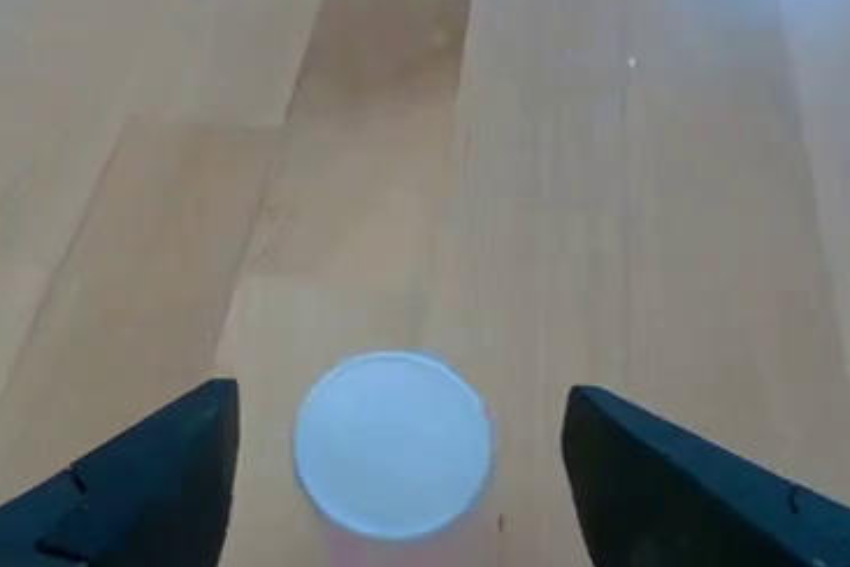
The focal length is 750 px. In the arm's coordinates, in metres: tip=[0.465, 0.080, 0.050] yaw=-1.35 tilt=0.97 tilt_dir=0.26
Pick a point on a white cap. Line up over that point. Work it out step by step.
White cap: pixel (393, 445)
Spot straight below the gripper: (406, 418)
Gap right in the picture: about -0.002 m
Gap up in the picture: about -0.007 m
Picture right, in the arm's axes = (cos(yaw), sin(yaw)) = (cos(-1.35), sin(-1.35)) = (0.219, -0.976)
Picture up, in the arm's axes = (-sin(yaw), cos(yaw)) = (0.976, 0.219)
Move = gap right * picture right + gap up * picture up = -0.002 * (0.219, -0.976) + (-0.007) * (0.976, 0.219) = (-0.007, 0.000) m
Target = tip + move = (0.465, 0.080) + (-0.007, 0.000) = (0.458, 0.080) m
Length of the move = sqrt((-0.007)^2 + 0.000^2) = 0.007 m
Lined up before moving (within 0.02 m)? 0.007 < 0.02, so yes
